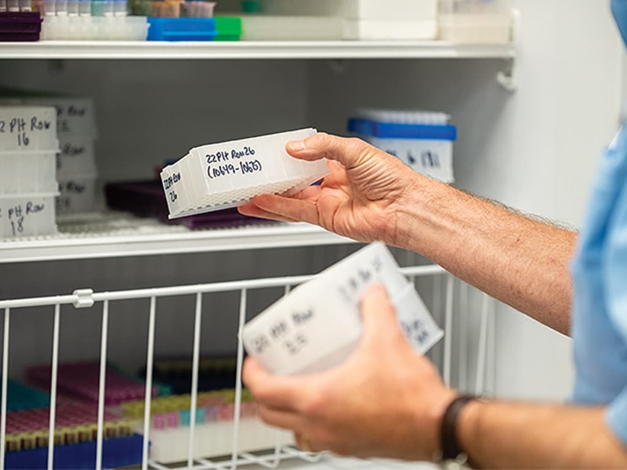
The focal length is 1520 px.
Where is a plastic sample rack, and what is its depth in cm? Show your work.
Pixel: (237, 173)
Edges: (163, 189), (325, 161)
Apparent size = √((325 - 163)² + (189 - 161)²) = 164 px
True size ≈ 14.9 cm
Depth = focal length · true size / apparent size = 1520 · 14.9 / 164 = 138.1 cm
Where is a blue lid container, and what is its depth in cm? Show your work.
Pixel: (401, 130)
Edges: (348, 126), (455, 134)
Apparent size = √((455 - 348)² + (134 - 126)²) = 107 px
True size ≈ 11.8 cm
Depth = focal length · true size / apparent size = 1520 · 11.8 / 107 = 167.6 cm
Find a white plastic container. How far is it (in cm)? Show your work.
Pixel: (335, 316)
Edges: (246, 349), (412, 287)
Apparent size = √((412 - 246)² + (349 - 287)²) = 177 px
True size ≈ 12.7 cm
Depth = focal length · true size / apparent size = 1520 · 12.7 / 177 = 109.1 cm
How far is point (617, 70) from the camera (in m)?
1.661
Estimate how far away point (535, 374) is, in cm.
168.4
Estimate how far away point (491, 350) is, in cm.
173.4
